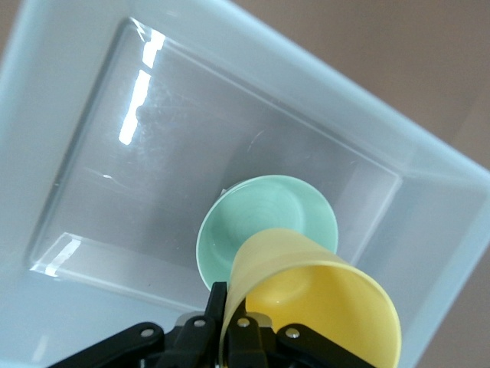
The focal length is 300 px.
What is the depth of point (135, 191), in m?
0.250
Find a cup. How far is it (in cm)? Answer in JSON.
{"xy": [313, 307], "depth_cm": 18.8}
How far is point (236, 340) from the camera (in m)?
0.104
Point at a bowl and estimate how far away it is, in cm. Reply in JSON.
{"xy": [253, 222], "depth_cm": 25.8}
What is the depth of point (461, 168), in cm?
26.3
